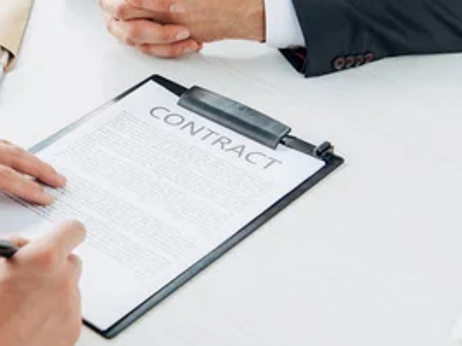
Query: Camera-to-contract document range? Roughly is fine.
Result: 1.3 meters
